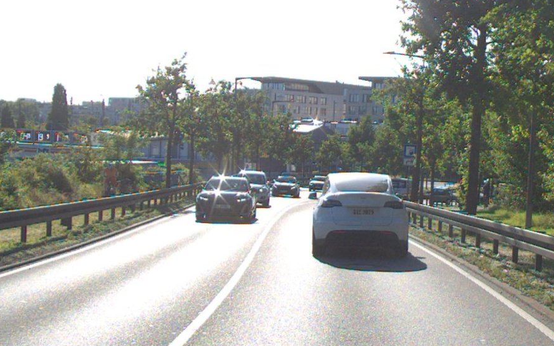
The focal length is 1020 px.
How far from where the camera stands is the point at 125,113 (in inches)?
2001

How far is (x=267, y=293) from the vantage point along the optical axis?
44.4ft

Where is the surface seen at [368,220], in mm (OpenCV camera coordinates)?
(1720, 847, 19042)

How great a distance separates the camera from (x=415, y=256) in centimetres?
1994

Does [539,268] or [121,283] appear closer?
[121,283]

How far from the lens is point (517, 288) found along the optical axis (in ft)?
45.4

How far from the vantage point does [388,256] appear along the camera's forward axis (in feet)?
66.1

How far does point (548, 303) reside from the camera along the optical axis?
12.1 metres

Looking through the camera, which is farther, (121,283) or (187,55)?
(187,55)

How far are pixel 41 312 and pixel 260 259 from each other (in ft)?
25.1

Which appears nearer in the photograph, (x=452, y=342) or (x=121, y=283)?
(x=452, y=342)

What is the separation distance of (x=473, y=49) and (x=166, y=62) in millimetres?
25031

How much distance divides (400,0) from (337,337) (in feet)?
62.3

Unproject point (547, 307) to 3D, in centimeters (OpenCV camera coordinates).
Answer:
(318, 151, 1174)

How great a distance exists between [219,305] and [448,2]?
50.3 feet

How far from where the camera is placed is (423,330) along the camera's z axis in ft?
33.6

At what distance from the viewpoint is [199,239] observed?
24.7 m

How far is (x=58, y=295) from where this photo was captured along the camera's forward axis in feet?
43.8

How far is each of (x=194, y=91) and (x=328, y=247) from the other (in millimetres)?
33573

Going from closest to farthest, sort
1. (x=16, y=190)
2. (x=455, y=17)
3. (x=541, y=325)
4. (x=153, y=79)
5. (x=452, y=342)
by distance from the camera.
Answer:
(x=452, y=342) < (x=541, y=325) < (x=455, y=17) < (x=16, y=190) < (x=153, y=79)

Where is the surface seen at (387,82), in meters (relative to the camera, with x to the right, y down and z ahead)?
(4.17, -3.26, 38.38)

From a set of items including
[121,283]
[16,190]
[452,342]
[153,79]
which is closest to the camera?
[452,342]

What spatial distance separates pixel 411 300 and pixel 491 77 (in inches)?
698
